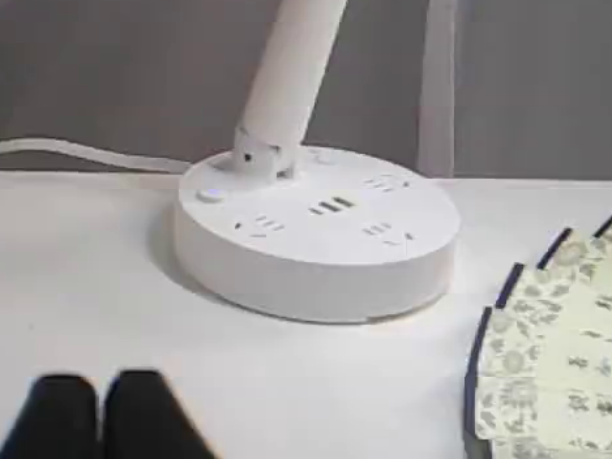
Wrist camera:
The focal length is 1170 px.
Input: Let me know the depth of point (x=389, y=191).
Output: Roughly 0.645 m from the viewpoint.
Input: Need depth of point (x=512, y=417) from the camera.
Output: 0.511 m.
Input: How far into the scene is point (x=174, y=321), counting from the camera?
Output: It's about 0.557 m away.
Input: Please compare point (x=471, y=364) and point (x=570, y=159) and say which is nearer to the camera.
Output: I'd say point (x=471, y=364).
Input: What is the Euclidean distance between point (x=341, y=364) and point (x=389, y=191)?
Output: ~0.134 m
Input: In the actual world, point (x=174, y=321) is how far from point (x=534, y=361)?
Output: Roughly 0.160 m in a straight line.
Input: Estimate, in the real 3D scene, the distance from point (x=570, y=159) to point (x=512, y=417).
Output: My estimate is 0.817 m.
Input: From the viewpoint of this shot, is point (x=341, y=364) under 1 m away? (Y/N)
Output: Y
